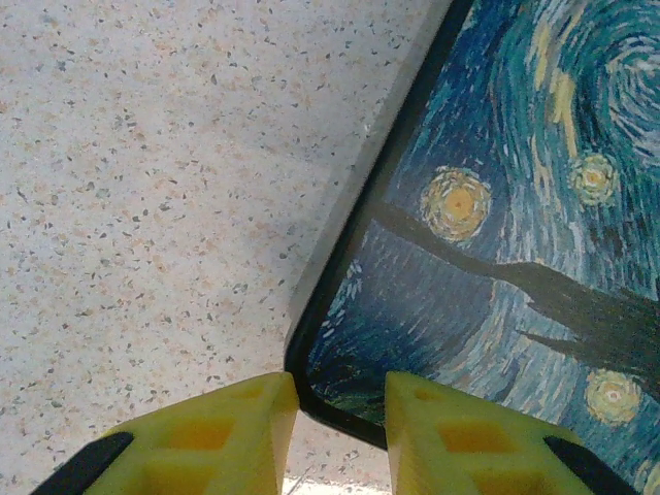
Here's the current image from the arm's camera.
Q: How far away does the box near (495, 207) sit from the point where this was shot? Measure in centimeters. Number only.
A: 9.5
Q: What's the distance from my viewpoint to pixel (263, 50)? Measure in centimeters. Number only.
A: 17.1
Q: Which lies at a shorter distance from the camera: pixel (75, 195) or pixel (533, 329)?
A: pixel (533, 329)
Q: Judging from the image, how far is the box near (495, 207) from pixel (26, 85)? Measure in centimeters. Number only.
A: 18.2
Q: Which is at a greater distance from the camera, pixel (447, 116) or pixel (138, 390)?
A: pixel (138, 390)
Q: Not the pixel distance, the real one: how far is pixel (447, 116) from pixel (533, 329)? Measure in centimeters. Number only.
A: 5.5
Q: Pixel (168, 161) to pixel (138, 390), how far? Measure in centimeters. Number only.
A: 9.6
